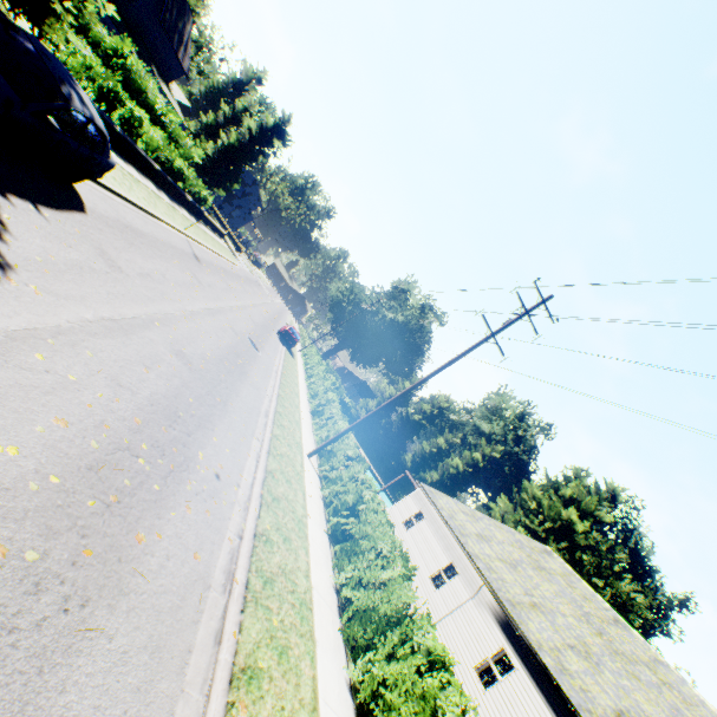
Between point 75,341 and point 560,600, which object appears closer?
point 75,341

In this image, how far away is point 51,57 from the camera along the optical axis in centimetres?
722

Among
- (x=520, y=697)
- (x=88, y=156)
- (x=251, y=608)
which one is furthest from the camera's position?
(x=520, y=697)

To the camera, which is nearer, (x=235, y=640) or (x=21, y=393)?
(x=21, y=393)

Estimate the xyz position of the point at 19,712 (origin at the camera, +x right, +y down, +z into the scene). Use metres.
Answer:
(-2.24, 2.35, 2.48)

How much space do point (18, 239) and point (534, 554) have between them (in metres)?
25.3

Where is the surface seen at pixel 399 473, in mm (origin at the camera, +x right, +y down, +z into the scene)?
(5698, 15753, 51308)

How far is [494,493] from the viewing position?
7114 cm

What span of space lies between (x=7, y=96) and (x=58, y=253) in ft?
7.66

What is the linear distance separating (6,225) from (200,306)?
814 centimetres

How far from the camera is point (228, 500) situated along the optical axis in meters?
6.94

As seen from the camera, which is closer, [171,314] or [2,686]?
[2,686]

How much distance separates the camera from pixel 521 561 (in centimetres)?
1990

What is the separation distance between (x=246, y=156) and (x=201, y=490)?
5449 centimetres

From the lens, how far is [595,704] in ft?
39.4

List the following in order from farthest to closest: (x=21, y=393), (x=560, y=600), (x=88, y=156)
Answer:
(x=560, y=600) → (x=88, y=156) → (x=21, y=393)

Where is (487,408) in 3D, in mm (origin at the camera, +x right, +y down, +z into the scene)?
(24945, 9696, 72504)

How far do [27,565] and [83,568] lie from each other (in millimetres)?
519

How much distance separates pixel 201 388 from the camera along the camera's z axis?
29.8 ft

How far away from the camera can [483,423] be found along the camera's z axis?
192ft

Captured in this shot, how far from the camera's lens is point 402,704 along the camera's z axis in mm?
5894

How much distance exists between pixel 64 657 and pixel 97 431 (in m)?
2.56

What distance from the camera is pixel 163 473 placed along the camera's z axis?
18.3 feet
